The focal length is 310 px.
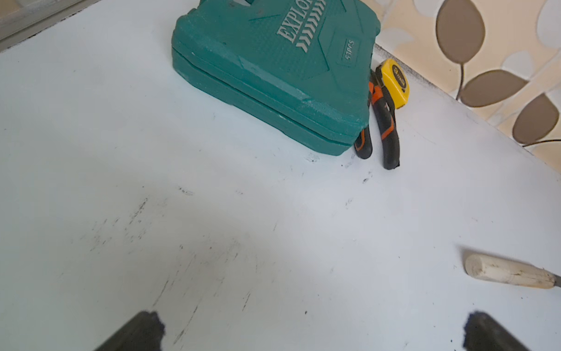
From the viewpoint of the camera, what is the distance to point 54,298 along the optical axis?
19.7 centimetres

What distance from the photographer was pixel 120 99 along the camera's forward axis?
272mm

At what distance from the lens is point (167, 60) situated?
12.15 inches

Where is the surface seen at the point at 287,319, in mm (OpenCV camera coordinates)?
(7, 97, 234)

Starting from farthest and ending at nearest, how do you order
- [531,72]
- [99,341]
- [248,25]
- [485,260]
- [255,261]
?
[531,72] > [485,260] > [248,25] > [255,261] > [99,341]

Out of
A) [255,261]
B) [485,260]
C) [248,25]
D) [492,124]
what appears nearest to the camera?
[255,261]

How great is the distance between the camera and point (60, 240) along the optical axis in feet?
0.69

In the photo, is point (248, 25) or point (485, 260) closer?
point (248, 25)

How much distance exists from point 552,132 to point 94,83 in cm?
69.4

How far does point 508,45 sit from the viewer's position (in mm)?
444

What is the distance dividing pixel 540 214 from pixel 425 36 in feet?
1.04

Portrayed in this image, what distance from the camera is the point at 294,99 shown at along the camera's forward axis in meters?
0.28

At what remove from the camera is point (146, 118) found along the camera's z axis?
272 mm

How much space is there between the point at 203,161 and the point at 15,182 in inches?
4.62

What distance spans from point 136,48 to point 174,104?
0.223ft

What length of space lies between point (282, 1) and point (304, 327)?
0.997 feet

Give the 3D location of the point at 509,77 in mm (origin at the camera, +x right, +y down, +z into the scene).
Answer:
(390, -155, 476)

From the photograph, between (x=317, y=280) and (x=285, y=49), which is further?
(x=285, y=49)

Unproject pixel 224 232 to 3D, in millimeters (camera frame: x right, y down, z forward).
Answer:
(-41, 40, 248)

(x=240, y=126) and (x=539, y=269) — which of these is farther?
(x=539, y=269)

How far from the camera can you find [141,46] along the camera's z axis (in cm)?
30.5

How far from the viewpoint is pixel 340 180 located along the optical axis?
12.47 inches

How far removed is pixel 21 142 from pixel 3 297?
9.6 cm
